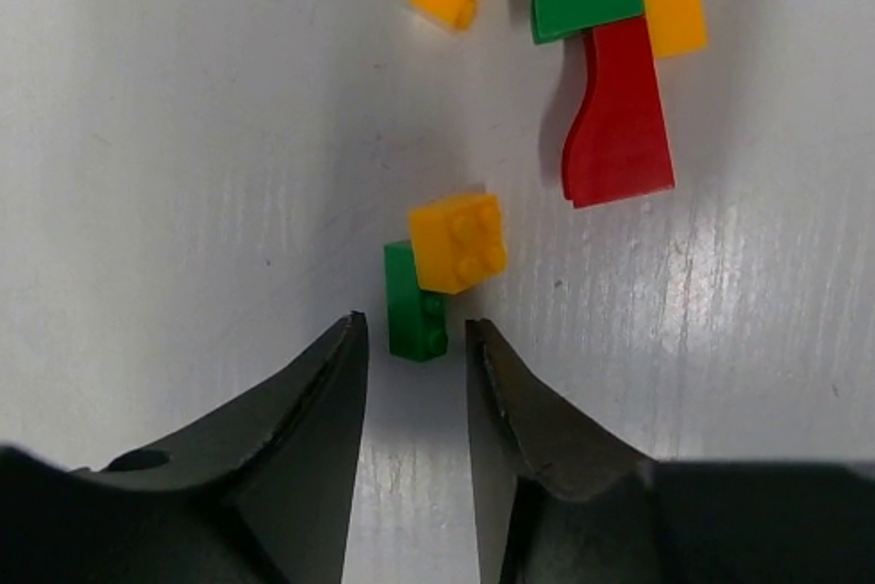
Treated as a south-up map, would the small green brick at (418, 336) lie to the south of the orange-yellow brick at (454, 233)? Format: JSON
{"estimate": "no"}

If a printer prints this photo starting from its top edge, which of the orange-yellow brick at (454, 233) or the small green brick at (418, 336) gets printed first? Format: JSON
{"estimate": "the orange-yellow brick"}

